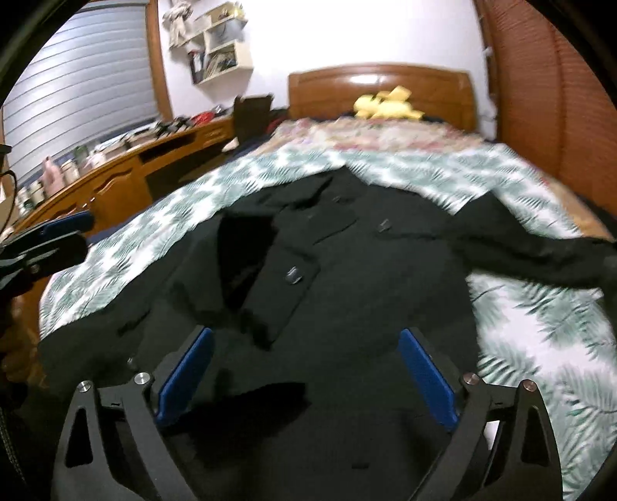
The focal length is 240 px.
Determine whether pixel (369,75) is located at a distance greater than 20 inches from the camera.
yep
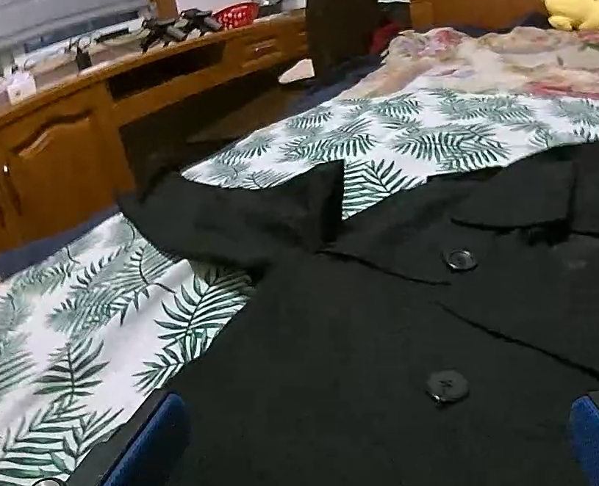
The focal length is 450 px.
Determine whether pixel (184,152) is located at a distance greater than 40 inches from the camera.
yep
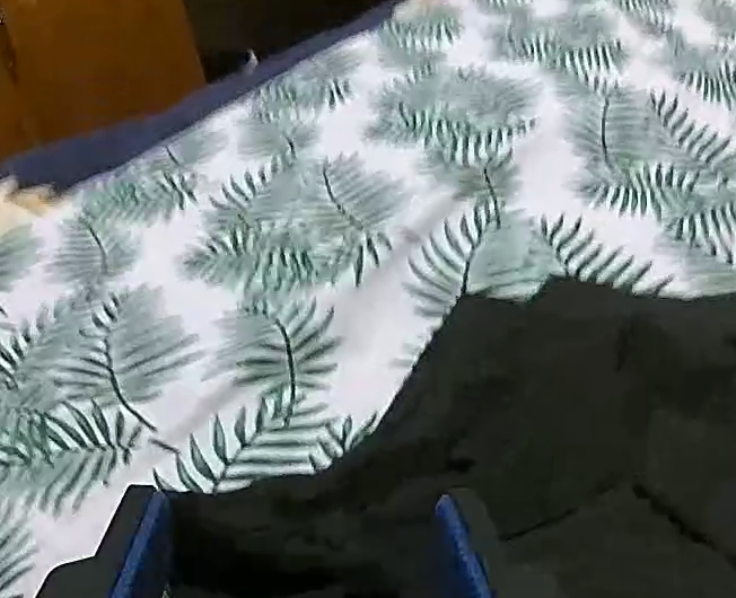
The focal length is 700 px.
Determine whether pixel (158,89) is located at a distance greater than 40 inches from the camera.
yep
